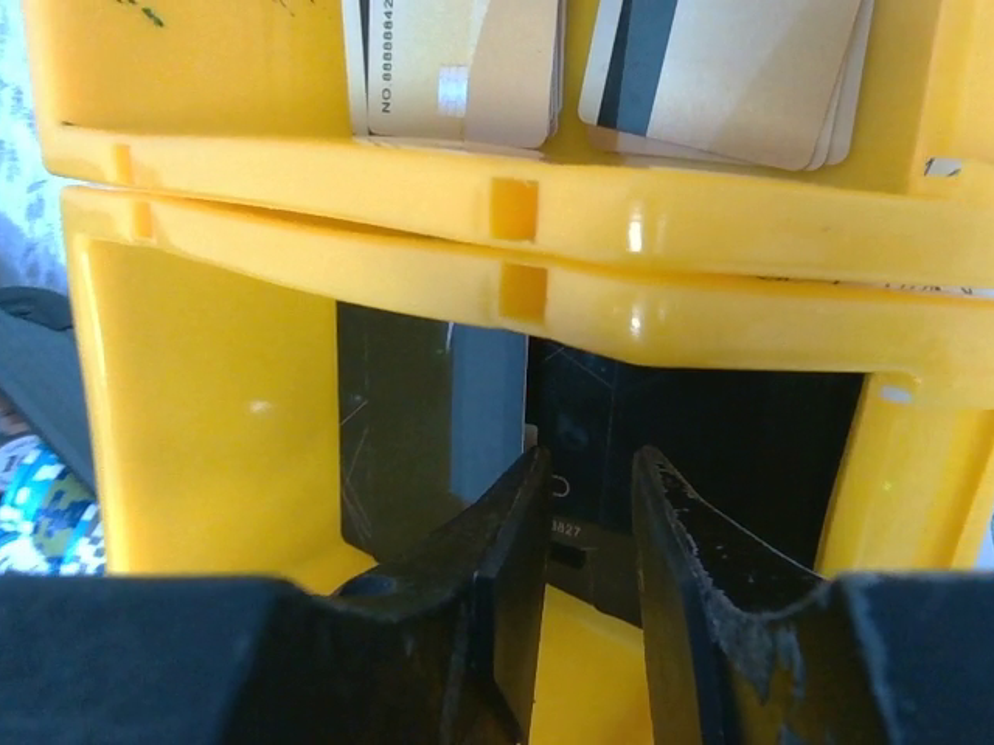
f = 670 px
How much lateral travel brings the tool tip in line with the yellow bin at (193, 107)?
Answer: Left: 0.086 metres.
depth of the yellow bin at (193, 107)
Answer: 0.144 metres.
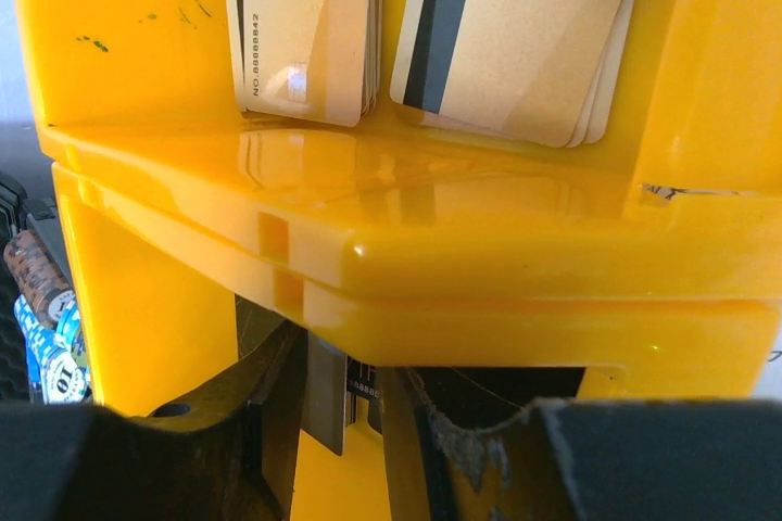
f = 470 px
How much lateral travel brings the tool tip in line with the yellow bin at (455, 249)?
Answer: Right: 0.015 metres.
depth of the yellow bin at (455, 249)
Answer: 0.060 metres.
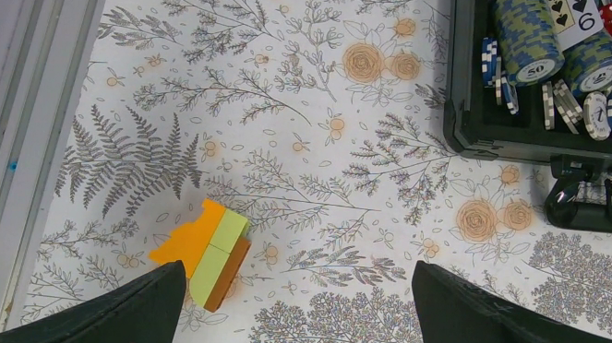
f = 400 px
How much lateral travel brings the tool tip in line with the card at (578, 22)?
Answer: Right: 0.213 metres.
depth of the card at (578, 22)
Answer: 0.305 metres.
